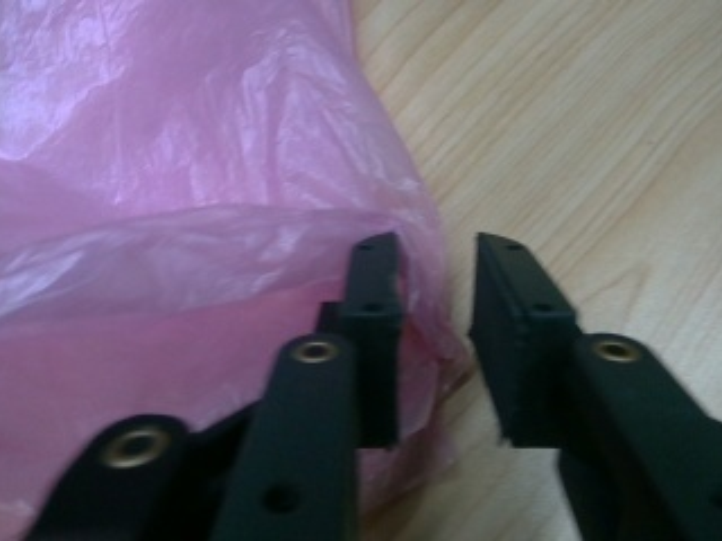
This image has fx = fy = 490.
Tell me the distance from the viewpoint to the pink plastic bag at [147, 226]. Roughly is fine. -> 11 cm
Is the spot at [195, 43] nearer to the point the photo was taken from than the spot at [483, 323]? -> No
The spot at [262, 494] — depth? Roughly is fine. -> 5 cm
